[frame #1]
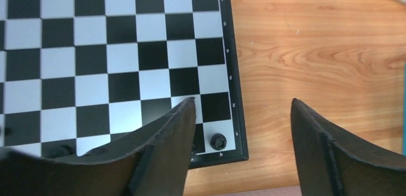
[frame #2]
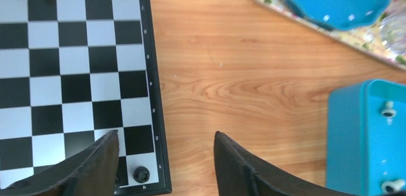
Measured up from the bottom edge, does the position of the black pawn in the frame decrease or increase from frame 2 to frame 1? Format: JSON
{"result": "increase"}
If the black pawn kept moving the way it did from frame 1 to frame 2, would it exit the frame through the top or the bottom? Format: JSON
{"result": "the bottom"}
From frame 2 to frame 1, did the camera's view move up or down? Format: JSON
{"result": "down"}
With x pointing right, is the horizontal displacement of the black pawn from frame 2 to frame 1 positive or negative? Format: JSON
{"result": "positive"}
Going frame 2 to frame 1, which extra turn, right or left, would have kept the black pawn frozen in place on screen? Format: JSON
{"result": "right"}
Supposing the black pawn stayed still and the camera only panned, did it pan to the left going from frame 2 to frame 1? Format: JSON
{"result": "yes"}
